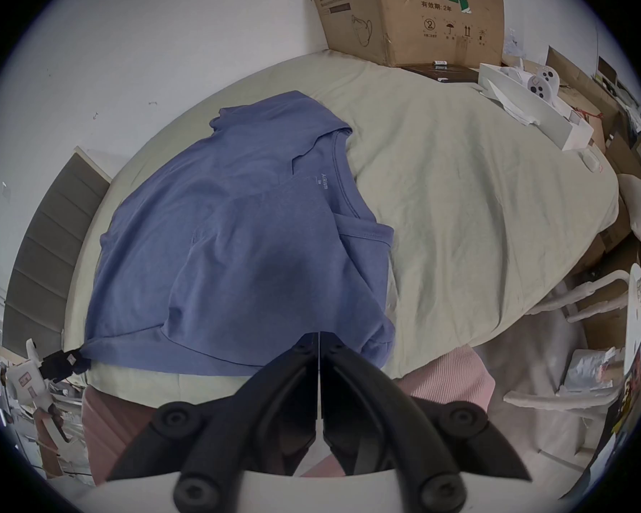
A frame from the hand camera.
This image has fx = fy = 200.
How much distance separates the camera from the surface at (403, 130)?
about 9 in
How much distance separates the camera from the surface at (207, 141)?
about 14 in
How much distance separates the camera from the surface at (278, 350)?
about 6 in
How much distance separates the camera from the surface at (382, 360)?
about 5 in
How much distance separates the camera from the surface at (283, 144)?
about 11 in
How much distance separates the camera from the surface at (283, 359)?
about 3 in
